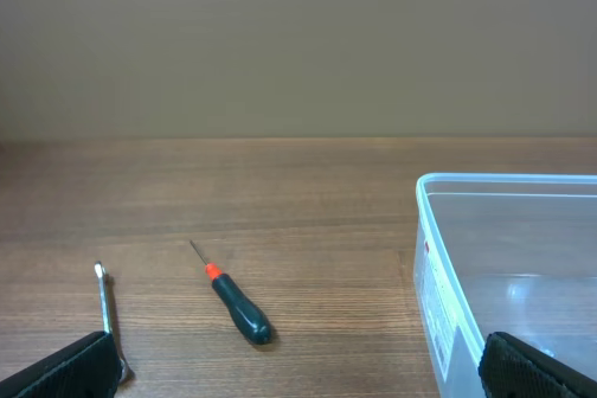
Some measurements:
### Can you tell me if the screwdriver at pixel (250, 320) is right or left of the container at pixel (547, 249) in this shot?
left

### To place the container at pixel (547, 249) at the screwdriver at pixel (250, 320), would a person move it down or up in the picture?
down

